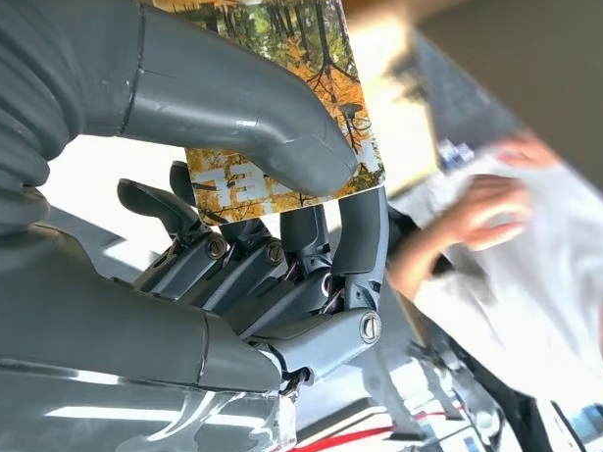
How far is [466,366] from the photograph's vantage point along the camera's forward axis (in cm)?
179.7

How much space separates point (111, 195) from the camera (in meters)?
0.405

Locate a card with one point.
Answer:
[326,65]

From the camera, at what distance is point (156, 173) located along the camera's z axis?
1.330 feet

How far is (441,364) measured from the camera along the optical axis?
1825mm
